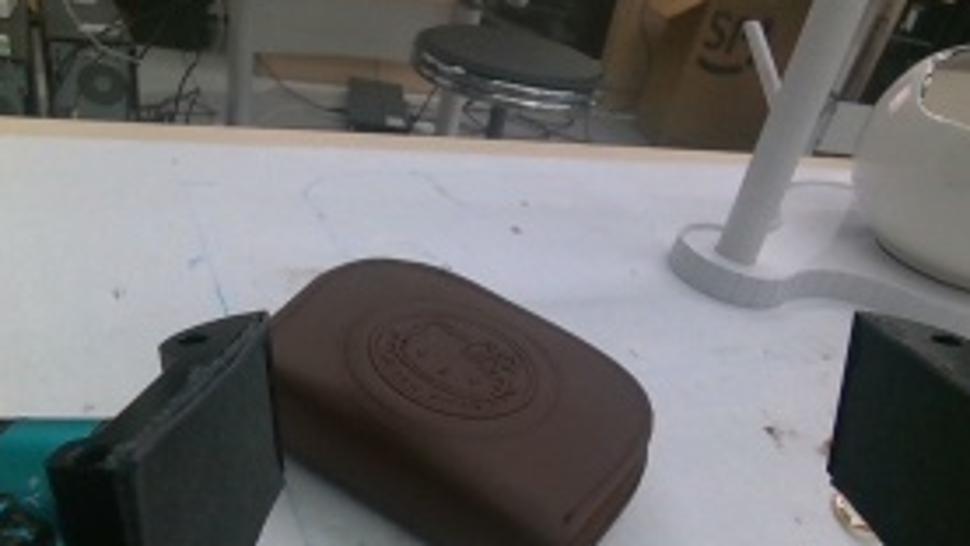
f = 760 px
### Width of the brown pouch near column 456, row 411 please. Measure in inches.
4.2 inches

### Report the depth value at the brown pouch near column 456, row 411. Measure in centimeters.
19.7 centimeters

